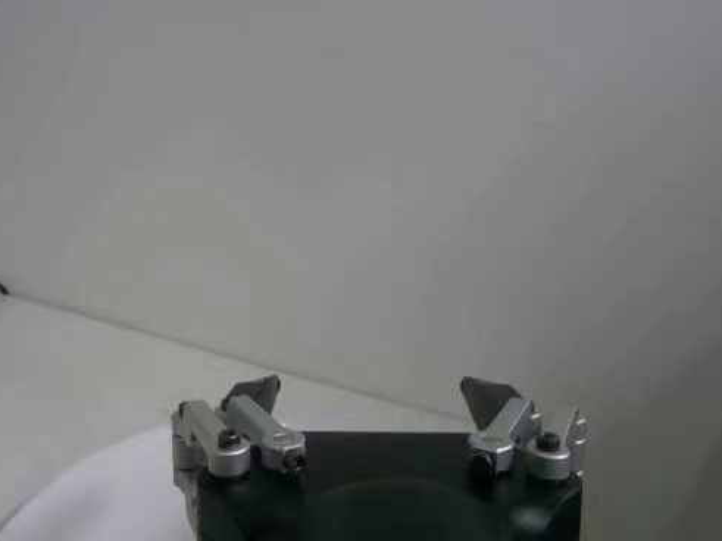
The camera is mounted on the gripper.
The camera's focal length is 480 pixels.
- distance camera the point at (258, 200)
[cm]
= 53.7
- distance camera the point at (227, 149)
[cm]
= 53.0
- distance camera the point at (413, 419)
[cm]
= 54.5
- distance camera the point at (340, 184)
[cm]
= 52.4
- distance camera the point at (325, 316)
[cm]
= 55.8
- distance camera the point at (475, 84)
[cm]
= 48.9
